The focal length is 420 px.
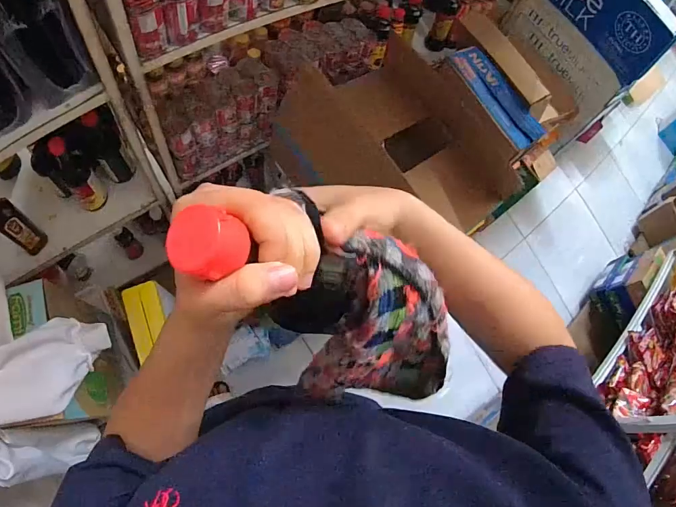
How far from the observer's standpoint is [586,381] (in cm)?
28.8

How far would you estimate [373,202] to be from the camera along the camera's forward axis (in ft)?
0.864

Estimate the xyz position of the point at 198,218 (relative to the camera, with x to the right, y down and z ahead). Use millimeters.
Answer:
(-55, -14, 159)

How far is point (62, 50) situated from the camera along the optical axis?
16.01 inches

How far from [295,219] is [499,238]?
149.5cm

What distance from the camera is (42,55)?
1.302ft

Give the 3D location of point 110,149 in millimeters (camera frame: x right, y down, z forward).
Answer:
(-471, -222, 762)

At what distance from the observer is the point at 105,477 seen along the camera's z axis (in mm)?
234

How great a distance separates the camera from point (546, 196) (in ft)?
5.277

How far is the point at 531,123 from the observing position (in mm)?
866

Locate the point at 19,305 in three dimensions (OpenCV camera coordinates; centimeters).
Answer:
(-52.0, 9.2, 53.8)

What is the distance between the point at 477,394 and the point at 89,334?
1.957 feet

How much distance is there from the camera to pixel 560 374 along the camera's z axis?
0.294 meters

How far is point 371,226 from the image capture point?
26.6cm
